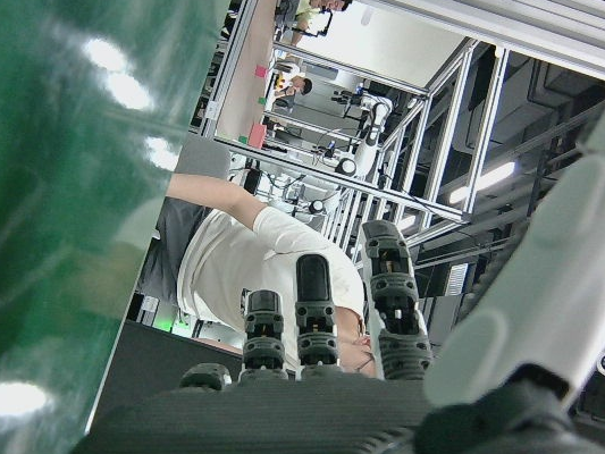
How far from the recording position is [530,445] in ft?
0.226

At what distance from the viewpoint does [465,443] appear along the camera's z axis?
0.239 feet

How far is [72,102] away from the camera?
10.7 centimetres

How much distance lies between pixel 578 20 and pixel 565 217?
50.3 cm

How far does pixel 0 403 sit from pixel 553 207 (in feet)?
0.393

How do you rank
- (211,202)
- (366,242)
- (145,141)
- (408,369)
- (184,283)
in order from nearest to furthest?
(145,141)
(408,369)
(366,242)
(211,202)
(184,283)

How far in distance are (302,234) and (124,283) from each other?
1.077m

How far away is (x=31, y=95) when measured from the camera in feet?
0.296

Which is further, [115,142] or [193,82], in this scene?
[193,82]

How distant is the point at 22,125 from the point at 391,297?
0.506ft

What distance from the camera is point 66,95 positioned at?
0.339 feet

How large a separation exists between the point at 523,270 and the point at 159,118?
133 mm

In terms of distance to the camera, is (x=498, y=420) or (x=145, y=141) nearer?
(x=498, y=420)

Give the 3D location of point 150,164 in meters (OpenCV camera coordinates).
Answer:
(-0.053, -0.022, 0.184)

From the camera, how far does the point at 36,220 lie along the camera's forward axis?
0.106 meters

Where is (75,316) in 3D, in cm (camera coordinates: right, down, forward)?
(-6.5, 2.6, 14.8)

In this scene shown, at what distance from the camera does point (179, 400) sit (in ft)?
0.335

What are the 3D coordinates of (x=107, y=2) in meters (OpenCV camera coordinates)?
(-0.041, -0.047, 0.109)

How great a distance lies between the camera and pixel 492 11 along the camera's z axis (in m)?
0.504

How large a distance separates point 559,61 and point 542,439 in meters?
0.531

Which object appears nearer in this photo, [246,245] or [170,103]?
[170,103]

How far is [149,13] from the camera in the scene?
0.450ft

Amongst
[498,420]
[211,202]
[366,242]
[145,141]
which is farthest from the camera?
[211,202]
